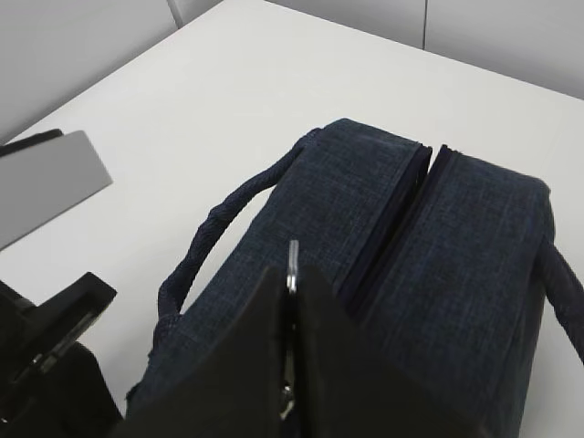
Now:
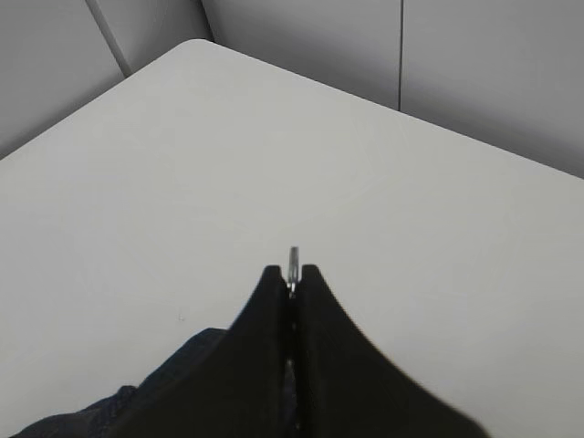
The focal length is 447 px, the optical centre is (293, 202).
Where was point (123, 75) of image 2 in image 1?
[176, 25]
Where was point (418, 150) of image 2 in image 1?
[441, 77]
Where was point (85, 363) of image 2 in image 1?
[172, 239]
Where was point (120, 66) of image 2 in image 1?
[175, 18]
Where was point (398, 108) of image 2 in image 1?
[423, 48]
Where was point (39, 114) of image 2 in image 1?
[110, 58]
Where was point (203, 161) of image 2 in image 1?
[254, 92]
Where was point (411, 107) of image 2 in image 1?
[434, 46]
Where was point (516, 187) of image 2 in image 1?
[525, 103]
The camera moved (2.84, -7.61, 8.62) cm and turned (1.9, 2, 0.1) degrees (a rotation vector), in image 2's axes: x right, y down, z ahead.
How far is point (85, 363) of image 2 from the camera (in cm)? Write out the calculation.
Match in image 1: (172, 239)
Lens distortion: small
With the camera's turn undone = (172, 239) rotated by (-1.9, -2, -0.1) degrees = (155, 255)
Disparity in y = 255 - 363 = -108 px
Pixels from centre = 255 - 202 = 53 px
Depth = (focal length * move down - pixels from centre * move ahead) / disparity = (447 * (-7.61) - 53 * 8.62) / (-108) = (-3401.67 - 456.86) / (-108) = -3858.53 / (-108) = 35.7 cm
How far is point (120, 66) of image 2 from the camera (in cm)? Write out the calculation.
Match in image 1: (175, 18)
Lens distortion: small
With the camera's turn undone = (175, 18) rotated by (-1.9, -2, -0.1) degrees = (159, 34)
Disparity in x = 159 - 120 = 39 px
Pixels from centre = 159 - 293 = -134 px
Depth = (focal length * move right - pixels from centre * move ahead) / disparity = (447 * 2.84 - (-134) * 8.62) / 39 = (1269.48 - (-1155.08)) / 39 = 2424.56 / 39 = 62.2 cm
